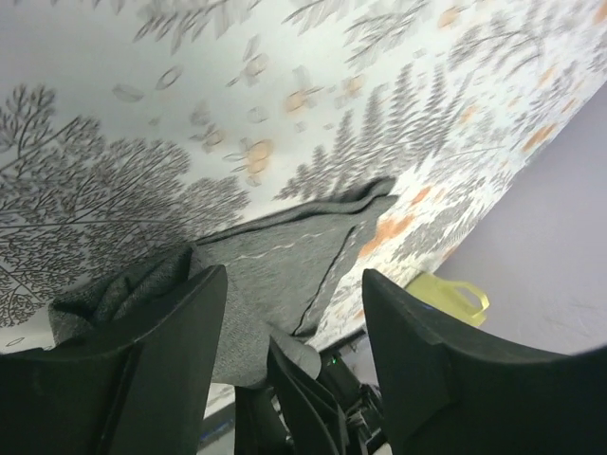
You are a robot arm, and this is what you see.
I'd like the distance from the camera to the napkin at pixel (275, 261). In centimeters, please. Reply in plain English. The napkin at pixel (275, 261) has a depth from the camera of 22.4 cm.
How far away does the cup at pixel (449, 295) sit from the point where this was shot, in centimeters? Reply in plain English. The distance from the camera to the cup at pixel (449, 295) is 55.5 cm.
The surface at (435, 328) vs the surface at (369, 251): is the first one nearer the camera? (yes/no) Yes.
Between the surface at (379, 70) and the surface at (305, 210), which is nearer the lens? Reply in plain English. Of the surface at (305, 210) and the surface at (379, 70), nearest the camera position is the surface at (379, 70).
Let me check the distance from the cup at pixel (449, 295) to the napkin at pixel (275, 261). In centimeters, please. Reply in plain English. The vector from the cup at pixel (449, 295) to the napkin at pixel (275, 261) has a length of 41.7 cm.
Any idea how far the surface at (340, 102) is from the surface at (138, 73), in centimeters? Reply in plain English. In the real scene, the surface at (340, 102) and the surface at (138, 73) are separated by 9.0 cm, point to point.
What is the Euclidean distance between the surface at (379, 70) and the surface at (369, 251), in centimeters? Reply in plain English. Going straight from the surface at (379, 70) to the surface at (369, 251) covers 20.1 cm.
